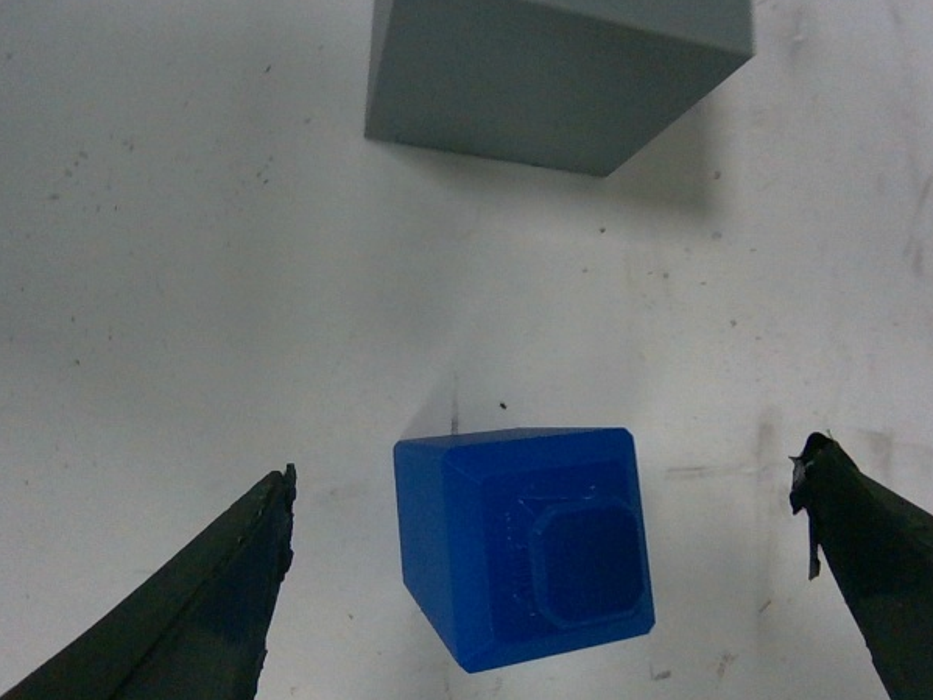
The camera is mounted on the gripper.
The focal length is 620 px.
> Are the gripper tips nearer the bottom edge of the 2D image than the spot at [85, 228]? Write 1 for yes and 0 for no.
1
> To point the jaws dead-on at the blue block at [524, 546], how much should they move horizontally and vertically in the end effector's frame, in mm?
2mm to the right, 26mm down
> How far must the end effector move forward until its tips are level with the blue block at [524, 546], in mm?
8mm
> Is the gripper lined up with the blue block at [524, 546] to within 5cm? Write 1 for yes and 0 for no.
1
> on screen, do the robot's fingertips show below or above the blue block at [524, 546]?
above
